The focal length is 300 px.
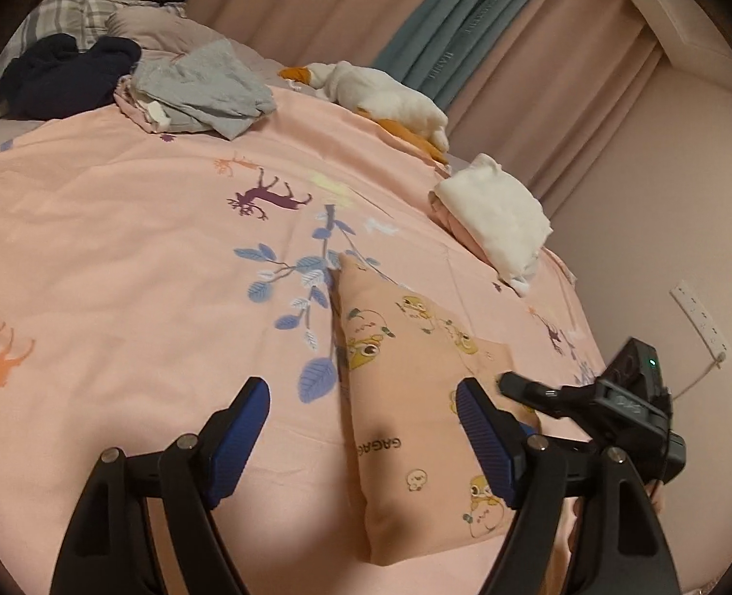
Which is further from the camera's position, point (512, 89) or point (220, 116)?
point (512, 89)

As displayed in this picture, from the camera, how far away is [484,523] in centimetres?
12.9

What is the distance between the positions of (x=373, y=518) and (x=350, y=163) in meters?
0.56

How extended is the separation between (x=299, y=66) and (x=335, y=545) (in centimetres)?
146.1

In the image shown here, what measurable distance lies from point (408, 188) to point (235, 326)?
489 millimetres

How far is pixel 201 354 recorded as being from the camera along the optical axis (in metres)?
0.16

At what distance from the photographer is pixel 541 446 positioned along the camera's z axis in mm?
65

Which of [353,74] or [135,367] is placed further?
[353,74]

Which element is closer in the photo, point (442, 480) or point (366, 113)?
point (442, 480)

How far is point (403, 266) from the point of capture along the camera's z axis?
38.5cm

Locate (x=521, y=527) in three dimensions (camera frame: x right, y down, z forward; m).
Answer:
(0.032, 0.047, 0.041)

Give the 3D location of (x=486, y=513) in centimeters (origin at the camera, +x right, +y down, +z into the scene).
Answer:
(7.3, 12.9, 13.3)

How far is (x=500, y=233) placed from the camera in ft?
1.83

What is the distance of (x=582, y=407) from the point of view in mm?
135

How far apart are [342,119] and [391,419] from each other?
59.1 centimetres

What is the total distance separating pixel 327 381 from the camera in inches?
7.67

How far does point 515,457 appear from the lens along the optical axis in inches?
2.51

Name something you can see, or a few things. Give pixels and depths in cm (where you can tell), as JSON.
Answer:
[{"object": "pink bedspread", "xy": [123, 259], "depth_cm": 16.2}, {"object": "wall socket", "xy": [698, 322]}, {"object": "small peach garment", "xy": [413, 414], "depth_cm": 16.5}]
